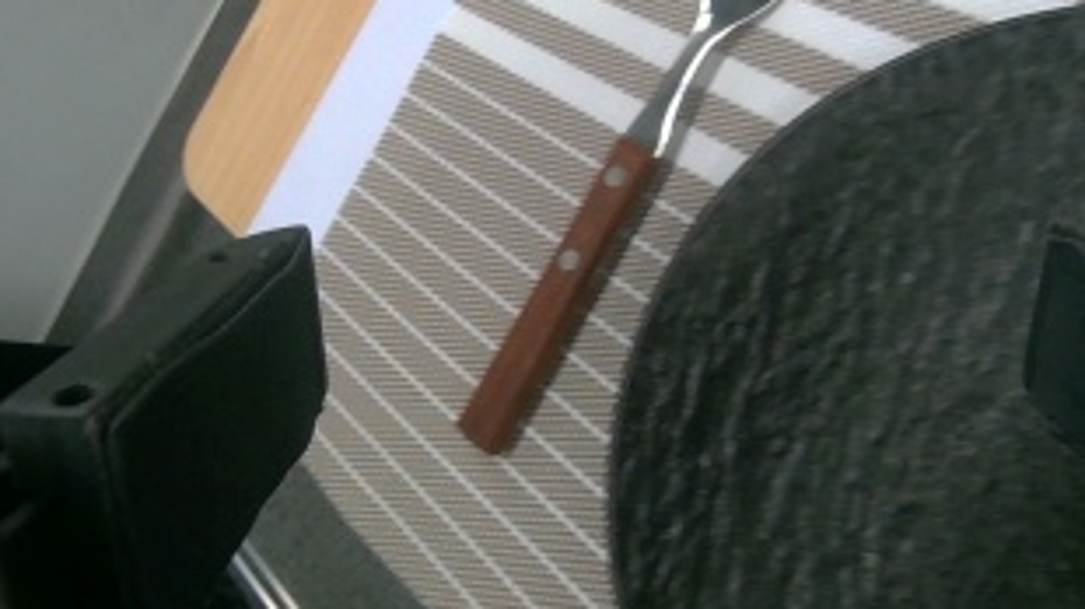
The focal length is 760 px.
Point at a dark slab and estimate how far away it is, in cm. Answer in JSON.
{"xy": [848, 491], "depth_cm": 16.9}
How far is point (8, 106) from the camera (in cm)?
105.0
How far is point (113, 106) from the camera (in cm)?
115.2
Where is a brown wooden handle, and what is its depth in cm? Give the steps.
Pixel: (537, 341)
Opposite edges: (479, 442), (646, 147)
Size in pixels = sqrt((646 - 479)**2 + (442 - 147)**2) = 339 px
True size ~ 9.7 cm
Distance from the camera = focal length * true size / size in pixels = 760 * 9.7 / 339 = 21.7 cm
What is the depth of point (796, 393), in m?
0.17
